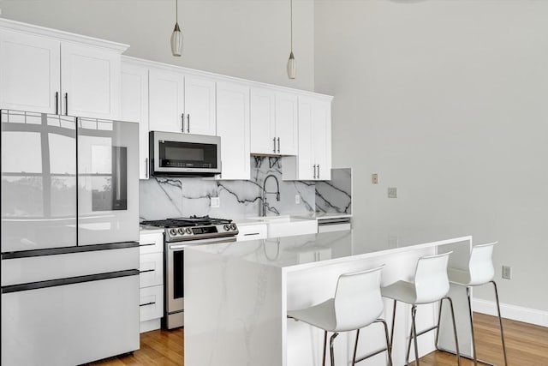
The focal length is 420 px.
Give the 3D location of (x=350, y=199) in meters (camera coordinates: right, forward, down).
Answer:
(0.97, 5.37, 0.21)

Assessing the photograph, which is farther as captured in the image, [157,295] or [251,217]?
[251,217]

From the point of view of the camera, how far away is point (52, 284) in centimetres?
276

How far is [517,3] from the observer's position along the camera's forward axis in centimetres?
386

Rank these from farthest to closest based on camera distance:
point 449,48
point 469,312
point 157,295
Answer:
point 449,48 → point 157,295 → point 469,312

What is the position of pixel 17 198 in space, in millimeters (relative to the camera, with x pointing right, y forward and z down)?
(-1595, 2631, 96)

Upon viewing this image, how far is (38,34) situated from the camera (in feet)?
9.96

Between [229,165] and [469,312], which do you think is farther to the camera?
[229,165]

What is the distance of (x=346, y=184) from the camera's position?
544cm

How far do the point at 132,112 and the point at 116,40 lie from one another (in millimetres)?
872

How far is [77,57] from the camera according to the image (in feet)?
10.6

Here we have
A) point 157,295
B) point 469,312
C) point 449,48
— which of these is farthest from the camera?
point 449,48

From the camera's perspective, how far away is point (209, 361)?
2.37m

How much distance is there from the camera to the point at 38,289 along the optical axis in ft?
8.86

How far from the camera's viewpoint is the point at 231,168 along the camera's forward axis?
457 cm

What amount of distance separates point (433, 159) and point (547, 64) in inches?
52.1

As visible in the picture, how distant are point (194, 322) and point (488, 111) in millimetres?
3341

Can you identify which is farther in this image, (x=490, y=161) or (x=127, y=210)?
(x=490, y=161)

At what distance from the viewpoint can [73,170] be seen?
2850 mm

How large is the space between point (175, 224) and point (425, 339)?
2330 mm

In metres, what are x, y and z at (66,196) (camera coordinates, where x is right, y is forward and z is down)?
(-1.38, 2.81, 0.09)

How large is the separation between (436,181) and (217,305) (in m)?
3.04

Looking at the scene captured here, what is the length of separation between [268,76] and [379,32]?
145 cm
